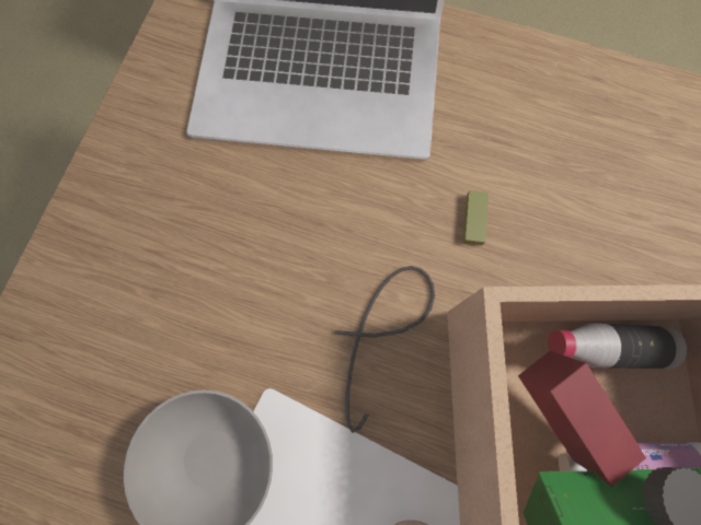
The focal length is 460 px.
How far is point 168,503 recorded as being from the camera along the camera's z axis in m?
0.52

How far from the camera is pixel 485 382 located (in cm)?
41.7

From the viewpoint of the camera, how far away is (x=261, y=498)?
0.49 meters

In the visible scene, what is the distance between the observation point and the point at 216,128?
63.6 centimetres

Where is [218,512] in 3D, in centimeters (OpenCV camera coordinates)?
(-14.7, 27.9, 51.8)

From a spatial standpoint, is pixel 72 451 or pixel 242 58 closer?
pixel 72 451

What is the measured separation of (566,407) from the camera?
43.8cm

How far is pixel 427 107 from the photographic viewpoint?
0.64 metres

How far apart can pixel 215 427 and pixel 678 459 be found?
51.3cm

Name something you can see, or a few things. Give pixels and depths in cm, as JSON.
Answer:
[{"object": "laptop", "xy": [320, 76], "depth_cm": 65.4}, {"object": "block", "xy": [582, 416], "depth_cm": 44.1}, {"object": "bowl", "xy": [198, 463], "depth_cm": 54.1}]

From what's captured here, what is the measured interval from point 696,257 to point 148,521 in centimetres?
72.4

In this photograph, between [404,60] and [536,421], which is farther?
[404,60]

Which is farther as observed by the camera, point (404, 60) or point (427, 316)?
point (404, 60)

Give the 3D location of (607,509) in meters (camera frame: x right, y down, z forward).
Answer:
(0.239, 0.230, 0.432)

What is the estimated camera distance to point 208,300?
59.2cm

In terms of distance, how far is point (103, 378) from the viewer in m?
0.57

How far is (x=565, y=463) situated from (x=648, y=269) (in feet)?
0.89

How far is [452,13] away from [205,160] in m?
0.42
